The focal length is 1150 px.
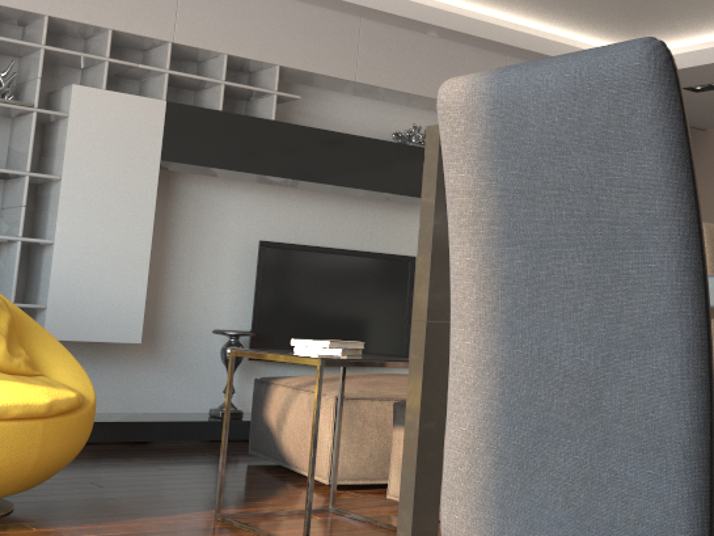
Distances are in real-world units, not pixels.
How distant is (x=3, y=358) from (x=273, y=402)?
1.42 metres

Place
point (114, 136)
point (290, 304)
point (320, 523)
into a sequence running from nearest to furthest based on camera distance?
point (320, 523) → point (114, 136) → point (290, 304)

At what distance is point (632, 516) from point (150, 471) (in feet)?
14.0

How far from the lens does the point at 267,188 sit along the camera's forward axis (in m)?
7.09

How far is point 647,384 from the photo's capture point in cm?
108

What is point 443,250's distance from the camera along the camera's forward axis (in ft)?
11.2

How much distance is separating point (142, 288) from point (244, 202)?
978 mm

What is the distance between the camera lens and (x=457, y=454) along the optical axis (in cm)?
133

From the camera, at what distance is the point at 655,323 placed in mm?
1072

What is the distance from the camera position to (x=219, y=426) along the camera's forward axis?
6412 millimetres

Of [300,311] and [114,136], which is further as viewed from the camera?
[300,311]

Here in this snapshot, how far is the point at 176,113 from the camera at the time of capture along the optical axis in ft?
20.9

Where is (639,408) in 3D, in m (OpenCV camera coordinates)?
(0.27, 0.14, 1.09)

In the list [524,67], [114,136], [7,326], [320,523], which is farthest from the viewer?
[114,136]

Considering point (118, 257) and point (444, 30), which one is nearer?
point (118, 257)

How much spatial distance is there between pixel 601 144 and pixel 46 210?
5417 mm

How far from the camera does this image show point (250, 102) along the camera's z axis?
6928 mm

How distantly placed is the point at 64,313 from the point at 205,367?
1048mm

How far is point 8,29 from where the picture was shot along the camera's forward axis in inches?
248

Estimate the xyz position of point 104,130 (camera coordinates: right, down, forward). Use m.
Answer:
(-1.27, -0.71, 6.18)

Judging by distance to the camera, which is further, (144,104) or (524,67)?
(144,104)

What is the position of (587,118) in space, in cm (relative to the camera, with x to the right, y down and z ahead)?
(23, -15, 112)

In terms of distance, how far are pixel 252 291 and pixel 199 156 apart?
978mm
